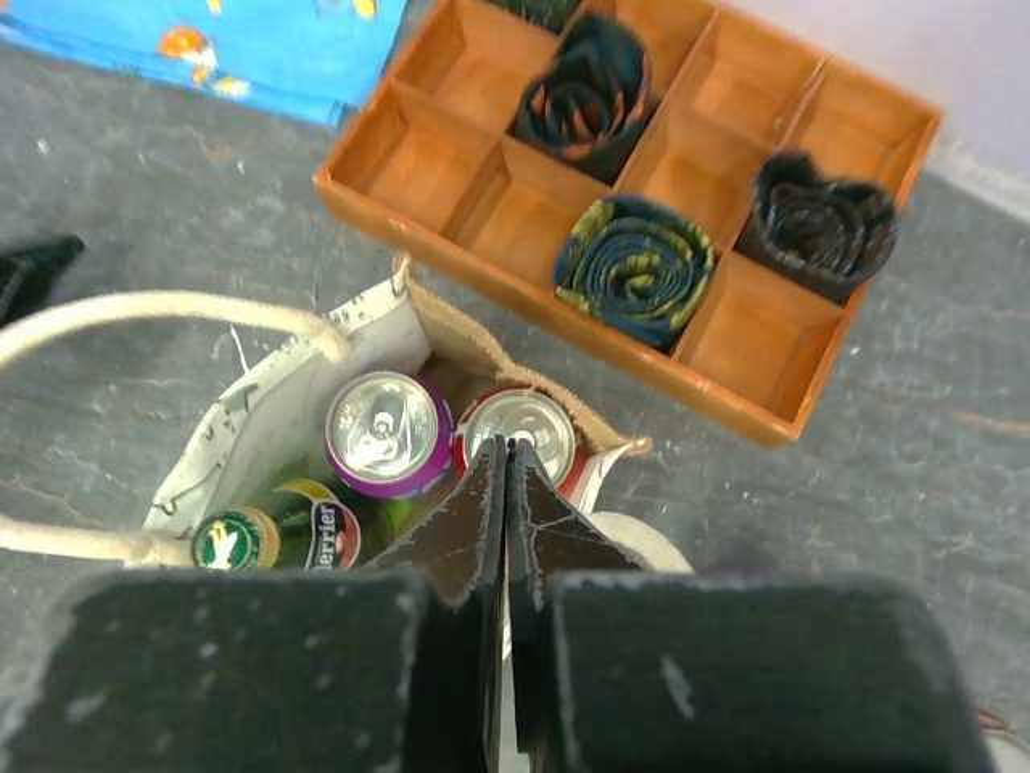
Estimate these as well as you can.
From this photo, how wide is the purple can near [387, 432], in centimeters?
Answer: 6.0 cm, roughly.
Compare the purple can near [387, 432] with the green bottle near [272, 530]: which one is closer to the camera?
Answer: That would be the green bottle.
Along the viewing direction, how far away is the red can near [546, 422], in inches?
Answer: I'd estimate 11.7 in.
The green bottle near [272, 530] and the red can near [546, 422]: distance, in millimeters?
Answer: Just about 129 mm.
